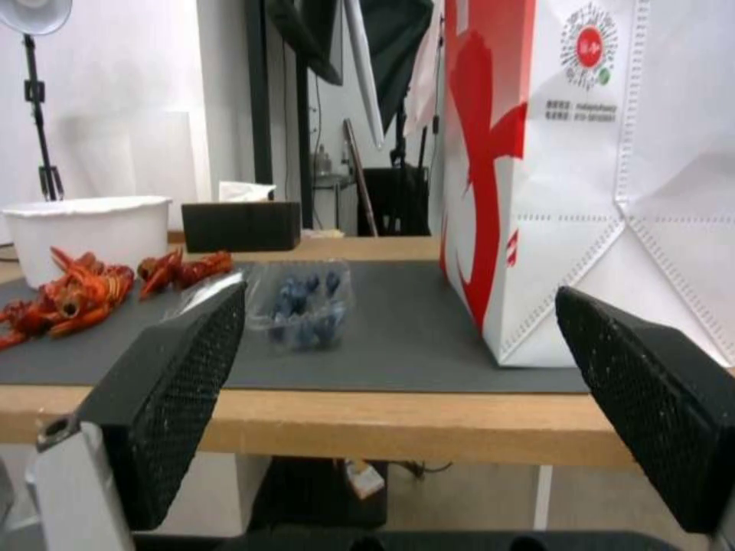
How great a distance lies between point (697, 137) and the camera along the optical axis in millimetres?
273

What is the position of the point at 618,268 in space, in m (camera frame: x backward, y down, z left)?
(-0.292, -0.004, -0.198)

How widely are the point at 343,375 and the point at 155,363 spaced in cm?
23.9

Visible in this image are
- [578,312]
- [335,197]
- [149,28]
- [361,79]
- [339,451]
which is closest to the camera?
[578,312]

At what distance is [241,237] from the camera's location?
77.6cm

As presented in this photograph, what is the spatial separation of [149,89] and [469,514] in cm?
133.8

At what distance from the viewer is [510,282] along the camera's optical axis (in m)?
0.298

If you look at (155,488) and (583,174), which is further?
(583,174)

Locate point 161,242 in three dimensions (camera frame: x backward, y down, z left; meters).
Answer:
(-0.625, -0.044, 0.355)

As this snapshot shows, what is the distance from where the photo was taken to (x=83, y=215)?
1.679 feet

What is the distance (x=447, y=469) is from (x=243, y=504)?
749 mm

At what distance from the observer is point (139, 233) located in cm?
57.1

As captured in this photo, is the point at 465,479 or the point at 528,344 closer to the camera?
the point at 528,344

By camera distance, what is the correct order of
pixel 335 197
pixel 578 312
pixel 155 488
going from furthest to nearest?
pixel 335 197, pixel 578 312, pixel 155 488

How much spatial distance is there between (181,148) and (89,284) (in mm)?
505

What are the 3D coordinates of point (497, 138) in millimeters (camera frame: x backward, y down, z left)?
(-306, -86, -106)

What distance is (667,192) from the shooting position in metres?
0.281

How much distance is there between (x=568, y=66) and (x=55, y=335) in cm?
51.9

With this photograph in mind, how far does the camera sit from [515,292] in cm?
29.9

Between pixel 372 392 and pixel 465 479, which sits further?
pixel 465 479

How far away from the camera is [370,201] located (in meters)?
2.949

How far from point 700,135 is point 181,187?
942 mm

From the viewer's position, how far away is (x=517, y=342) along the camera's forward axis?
30.6 cm
